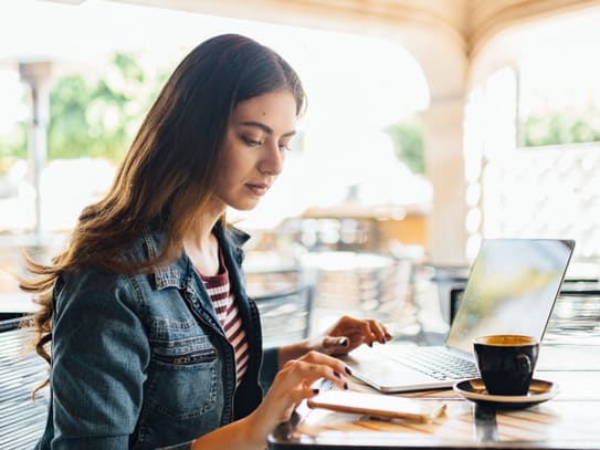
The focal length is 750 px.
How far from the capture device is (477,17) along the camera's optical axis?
4120mm

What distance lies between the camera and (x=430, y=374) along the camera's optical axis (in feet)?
4.09

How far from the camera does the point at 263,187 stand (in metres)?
1.39

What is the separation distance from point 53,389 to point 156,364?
0.16 m

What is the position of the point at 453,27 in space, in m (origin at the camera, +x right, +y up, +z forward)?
(0.85, 1.10, 4.14)

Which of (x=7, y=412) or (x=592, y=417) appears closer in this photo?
(x=592, y=417)

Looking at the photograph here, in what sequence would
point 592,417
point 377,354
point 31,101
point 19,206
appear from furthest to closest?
point 19,206
point 31,101
point 377,354
point 592,417

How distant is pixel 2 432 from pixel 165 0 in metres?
2.22

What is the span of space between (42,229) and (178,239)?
226 inches

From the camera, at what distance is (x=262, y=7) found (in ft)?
11.3

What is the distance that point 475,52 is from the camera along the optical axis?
13.8ft

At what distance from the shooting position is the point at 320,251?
7542mm

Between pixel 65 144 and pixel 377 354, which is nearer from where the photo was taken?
pixel 377 354

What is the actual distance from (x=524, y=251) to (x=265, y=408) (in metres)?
0.65

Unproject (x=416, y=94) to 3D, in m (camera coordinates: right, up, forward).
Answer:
(1.78, 2.00, 11.49)

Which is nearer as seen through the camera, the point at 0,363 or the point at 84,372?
the point at 84,372

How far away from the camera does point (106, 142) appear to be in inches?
454

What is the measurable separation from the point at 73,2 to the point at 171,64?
692cm

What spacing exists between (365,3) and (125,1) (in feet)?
3.93

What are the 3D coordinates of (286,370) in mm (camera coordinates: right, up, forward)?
(-18, -204, 1054)

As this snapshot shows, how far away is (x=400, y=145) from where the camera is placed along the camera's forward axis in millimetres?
17793

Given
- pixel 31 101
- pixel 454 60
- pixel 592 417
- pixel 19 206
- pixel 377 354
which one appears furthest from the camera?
pixel 19 206

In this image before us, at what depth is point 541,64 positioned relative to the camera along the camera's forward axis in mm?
7845
